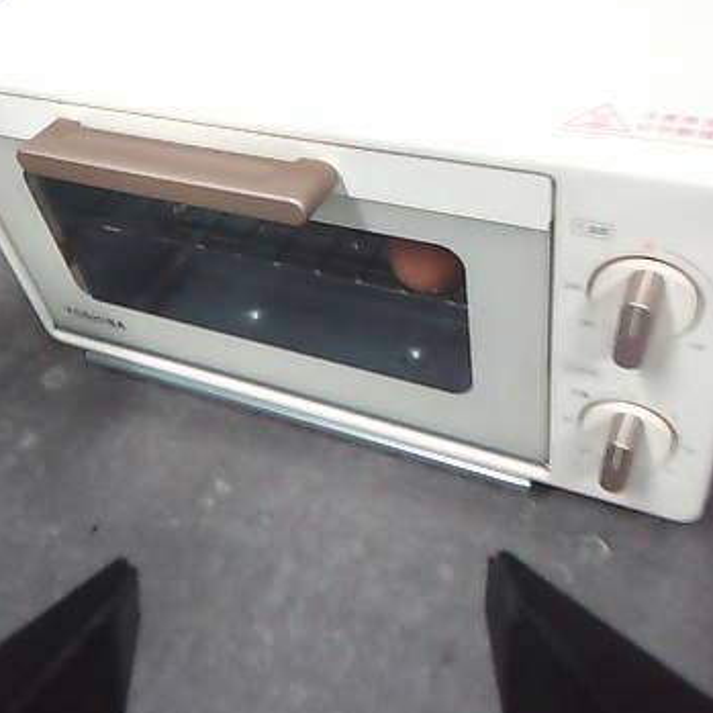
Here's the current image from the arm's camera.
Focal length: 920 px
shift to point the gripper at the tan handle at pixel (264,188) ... 0.6 in left; 0.5 in up
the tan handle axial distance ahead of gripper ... 8.9 in
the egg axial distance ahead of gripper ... 11.1 in
